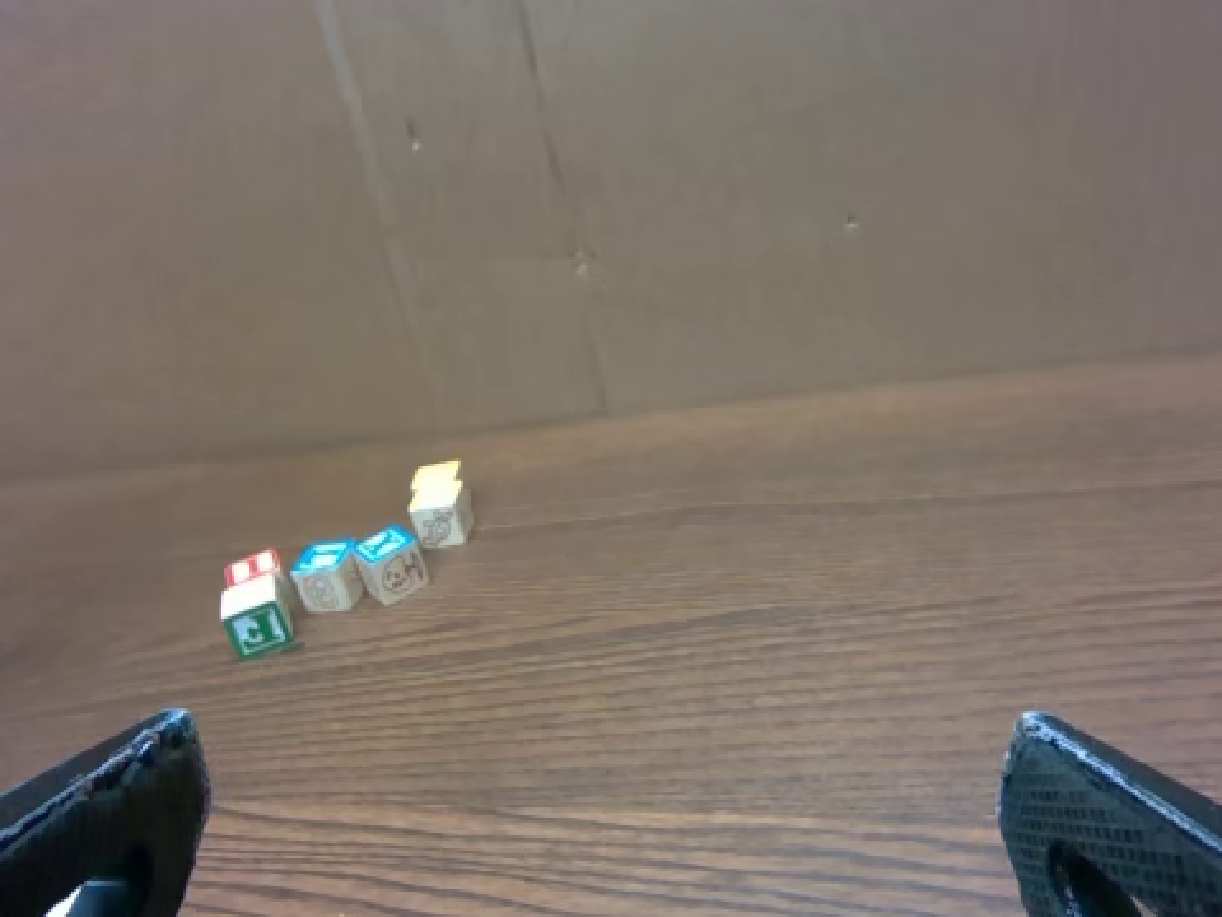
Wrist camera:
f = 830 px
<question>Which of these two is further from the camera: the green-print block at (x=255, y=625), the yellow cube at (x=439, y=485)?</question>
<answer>yellow cube</answer>
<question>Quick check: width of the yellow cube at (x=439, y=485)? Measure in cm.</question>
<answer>3.9</answer>
